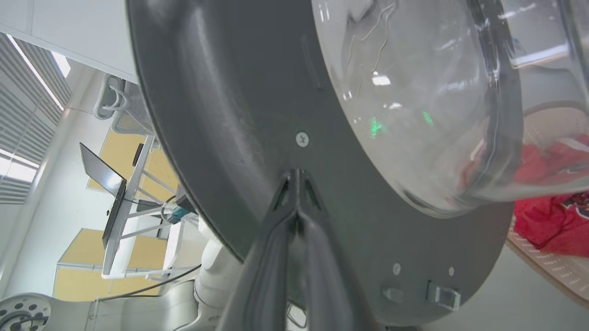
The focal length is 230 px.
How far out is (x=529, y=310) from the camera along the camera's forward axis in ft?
1.370

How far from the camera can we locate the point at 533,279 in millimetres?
427

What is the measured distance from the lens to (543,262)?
357mm
